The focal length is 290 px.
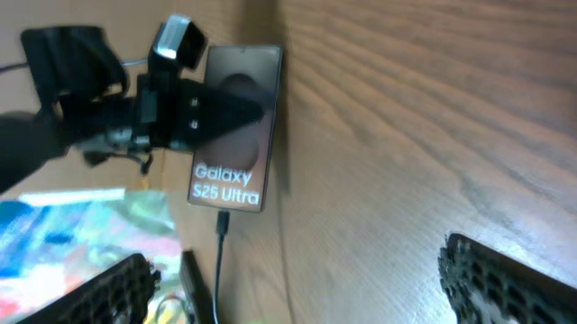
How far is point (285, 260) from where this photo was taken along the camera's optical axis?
28.9 cm

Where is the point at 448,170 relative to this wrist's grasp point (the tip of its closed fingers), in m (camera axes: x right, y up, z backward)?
(0.084, 0.030, -0.056)

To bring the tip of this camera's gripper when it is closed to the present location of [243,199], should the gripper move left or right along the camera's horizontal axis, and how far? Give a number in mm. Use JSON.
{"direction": "left", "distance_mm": 39}

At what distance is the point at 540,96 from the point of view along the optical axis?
11.8cm

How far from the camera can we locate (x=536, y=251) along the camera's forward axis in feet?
0.393

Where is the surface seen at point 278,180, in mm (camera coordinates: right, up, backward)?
(-8, -20, -297)

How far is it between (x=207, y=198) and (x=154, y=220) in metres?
0.751

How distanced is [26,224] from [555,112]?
1.033 metres

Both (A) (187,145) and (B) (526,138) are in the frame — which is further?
(A) (187,145)

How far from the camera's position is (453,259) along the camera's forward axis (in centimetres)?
8.5

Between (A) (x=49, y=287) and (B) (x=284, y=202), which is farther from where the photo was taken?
(A) (x=49, y=287)

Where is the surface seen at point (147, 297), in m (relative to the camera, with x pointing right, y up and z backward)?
(-0.043, -0.043, -0.091)

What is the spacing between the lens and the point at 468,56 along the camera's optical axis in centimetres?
14.1

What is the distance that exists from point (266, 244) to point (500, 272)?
0.270 meters

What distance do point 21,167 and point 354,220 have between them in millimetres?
275

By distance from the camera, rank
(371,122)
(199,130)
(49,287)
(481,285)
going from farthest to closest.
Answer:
(49,287) → (199,130) → (371,122) → (481,285)

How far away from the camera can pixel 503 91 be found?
0.422 ft

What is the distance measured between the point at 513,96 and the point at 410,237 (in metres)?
0.089

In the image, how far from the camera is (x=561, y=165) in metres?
0.113

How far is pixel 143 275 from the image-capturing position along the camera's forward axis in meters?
0.089

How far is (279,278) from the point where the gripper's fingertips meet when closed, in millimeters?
221

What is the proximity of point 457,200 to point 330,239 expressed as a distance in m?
0.107

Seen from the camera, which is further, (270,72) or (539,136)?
(270,72)

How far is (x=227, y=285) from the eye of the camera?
0.426 m

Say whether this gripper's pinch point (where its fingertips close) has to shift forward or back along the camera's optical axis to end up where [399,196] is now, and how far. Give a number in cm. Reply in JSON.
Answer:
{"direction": "forward", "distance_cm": 8.1}

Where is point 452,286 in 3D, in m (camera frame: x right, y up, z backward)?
(0.049, -0.038, -0.086)

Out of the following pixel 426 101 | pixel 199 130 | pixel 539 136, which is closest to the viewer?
pixel 539 136
